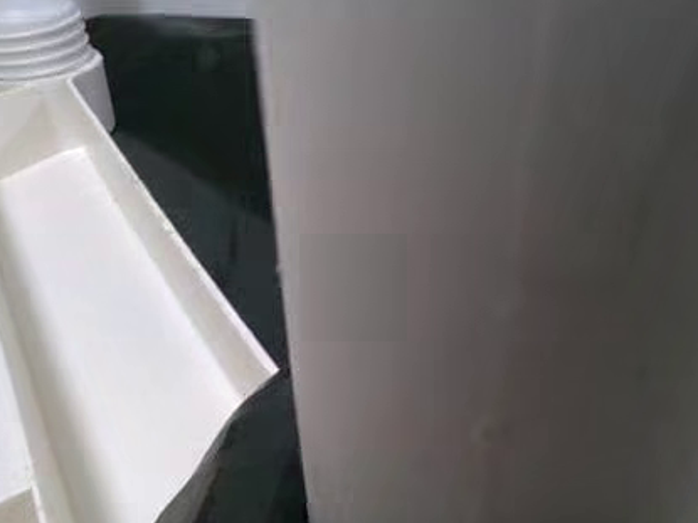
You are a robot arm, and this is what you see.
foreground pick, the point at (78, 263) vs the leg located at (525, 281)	leg located at (525, 281)
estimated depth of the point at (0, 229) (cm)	33.0
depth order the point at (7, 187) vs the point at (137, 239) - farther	point at (7, 187)
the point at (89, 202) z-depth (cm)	34.4
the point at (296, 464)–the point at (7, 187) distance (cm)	34.9
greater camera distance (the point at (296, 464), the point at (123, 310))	point at (123, 310)
